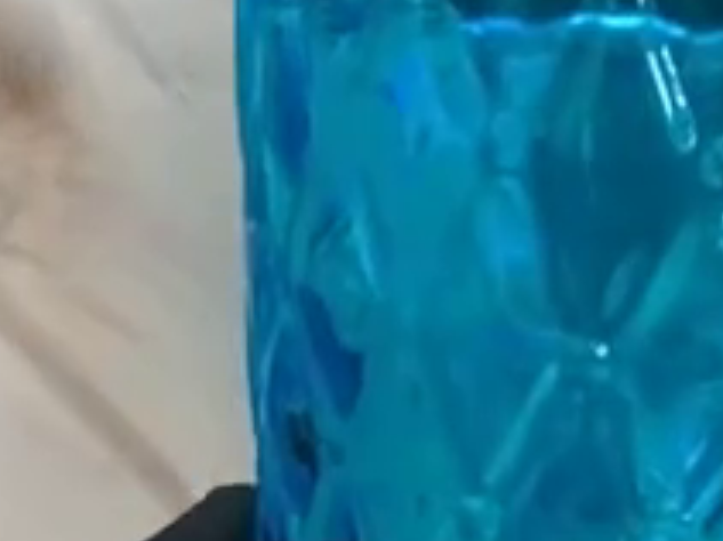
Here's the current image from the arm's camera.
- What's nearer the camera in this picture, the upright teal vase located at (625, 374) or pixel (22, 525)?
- The upright teal vase located at (625, 374).
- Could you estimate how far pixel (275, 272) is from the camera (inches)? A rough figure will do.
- 3 in.
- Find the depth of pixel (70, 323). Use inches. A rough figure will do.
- 6 in.
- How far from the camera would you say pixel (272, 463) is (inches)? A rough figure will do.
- 3 in.
